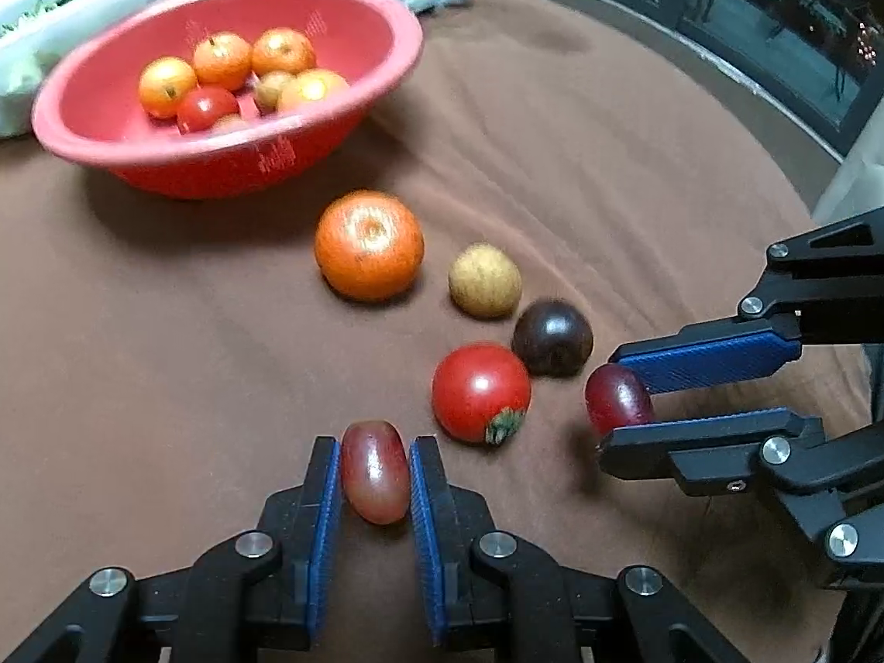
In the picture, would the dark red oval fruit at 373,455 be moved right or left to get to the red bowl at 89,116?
left
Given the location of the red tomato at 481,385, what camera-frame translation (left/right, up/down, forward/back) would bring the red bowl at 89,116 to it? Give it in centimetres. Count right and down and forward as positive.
(+20.0, +14.2, -6.8)
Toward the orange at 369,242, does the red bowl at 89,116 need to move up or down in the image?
down
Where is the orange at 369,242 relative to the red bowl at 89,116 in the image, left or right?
right
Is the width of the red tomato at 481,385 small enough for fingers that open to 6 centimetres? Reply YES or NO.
YES
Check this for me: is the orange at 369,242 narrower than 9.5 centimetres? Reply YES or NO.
YES
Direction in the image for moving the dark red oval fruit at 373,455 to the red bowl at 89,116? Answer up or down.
up
